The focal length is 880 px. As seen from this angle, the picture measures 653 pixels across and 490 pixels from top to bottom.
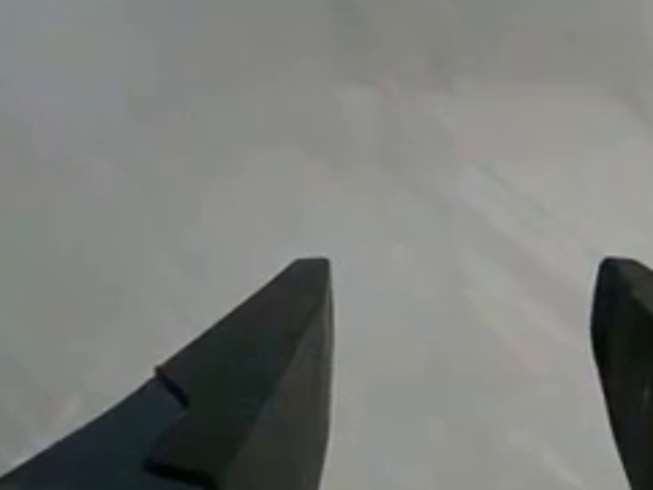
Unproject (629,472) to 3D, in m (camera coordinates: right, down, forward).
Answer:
(0.033, 0.025, 0.098)

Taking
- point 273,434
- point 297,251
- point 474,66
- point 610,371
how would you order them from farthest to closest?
point 297,251, point 474,66, point 610,371, point 273,434

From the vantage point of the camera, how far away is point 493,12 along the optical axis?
193mm

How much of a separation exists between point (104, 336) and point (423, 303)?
0.262 feet

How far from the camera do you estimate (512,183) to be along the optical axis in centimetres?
20.8

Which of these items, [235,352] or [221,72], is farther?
[221,72]

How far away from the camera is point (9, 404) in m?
0.241

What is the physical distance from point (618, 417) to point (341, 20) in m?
0.122

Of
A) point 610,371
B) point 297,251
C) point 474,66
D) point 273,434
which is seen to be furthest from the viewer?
point 297,251

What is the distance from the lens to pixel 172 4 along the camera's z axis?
19.8 cm

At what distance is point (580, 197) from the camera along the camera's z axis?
0.680 feet

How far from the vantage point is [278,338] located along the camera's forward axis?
0.084 meters

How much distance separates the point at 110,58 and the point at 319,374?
0.133 metres

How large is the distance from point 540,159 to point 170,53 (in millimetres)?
88

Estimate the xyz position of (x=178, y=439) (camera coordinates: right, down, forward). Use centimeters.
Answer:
(-1.1, 1.4, 6.7)

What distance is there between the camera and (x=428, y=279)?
0.717 ft

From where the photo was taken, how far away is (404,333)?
0.224 m

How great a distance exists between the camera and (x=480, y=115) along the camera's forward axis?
20.2 cm

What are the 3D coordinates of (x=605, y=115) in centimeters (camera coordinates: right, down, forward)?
(6.4, -3.0, 20.0)

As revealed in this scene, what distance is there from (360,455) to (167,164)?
0.091 metres

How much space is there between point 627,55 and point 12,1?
13.8cm

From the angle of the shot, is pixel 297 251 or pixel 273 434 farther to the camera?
pixel 297 251

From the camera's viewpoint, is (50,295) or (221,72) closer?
(221,72)
